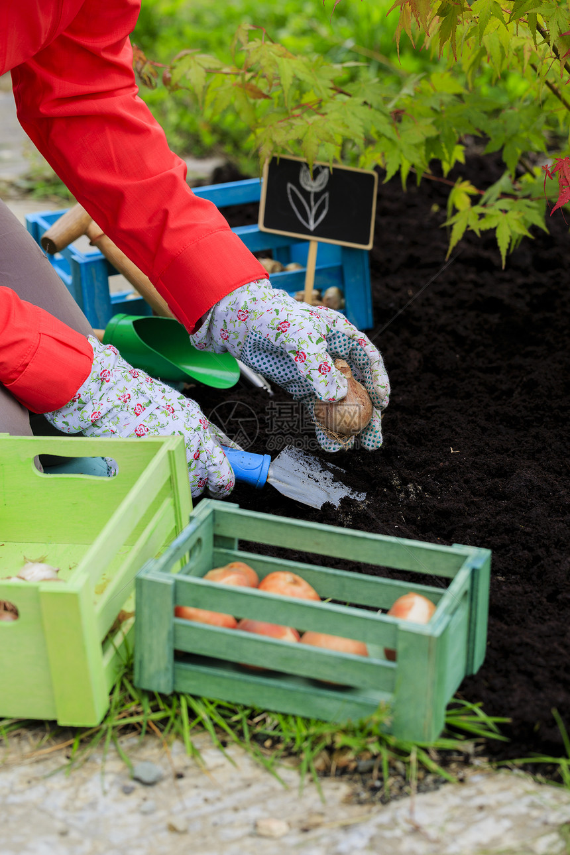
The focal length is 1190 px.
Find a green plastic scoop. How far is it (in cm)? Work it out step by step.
Pixel: (168, 350)
Endpoints: (106, 327), (238, 380)
Size in pixels = sqrt((238 - 106)^2 + (380 - 327)^2) = 142 px
True size: about 16.3 cm
Depth = focal length * true size / size in pixels = 1190 * 16.3 / 142 = 136.6 cm
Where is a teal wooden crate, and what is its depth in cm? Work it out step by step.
Pixel: (299, 662)
Endpoints: (138, 605), (484, 639)
Size in pixels = sqrt((484 - 138)^2 + (639 - 605)^2) = 348 px
True size: about 26.7 cm
Depth = focal length * true size / size in pixels = 1190 * 26.7 / 348 = 91.3 cm
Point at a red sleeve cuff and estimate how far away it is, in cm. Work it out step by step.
Pixel: (207, 274)
Endpoints: (168, 303), (245, 246)
Size in pixels = sqrt((245 - 168)^2 + (303 - 246)^2) = 96 px
True size: about 9.0 cm
Depth = focal length * true size / size in pixels = 1190 * 9.0 / 96 = 111.6 cm
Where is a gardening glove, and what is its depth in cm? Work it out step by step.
Pixel: (297, 350)
Endpoints: (217, 303), (386, 405)
Size in pixels = sqrt((386 - 217)^2 + (405 - 303)^2) = 197 px
True size: about 18.7 cm
Depth = focal length * true size / size in pixels = 1190 * 18.7 / 197 = 113.0 cm
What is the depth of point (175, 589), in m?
0.913
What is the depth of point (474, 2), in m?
1.118
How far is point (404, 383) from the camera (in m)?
1.428
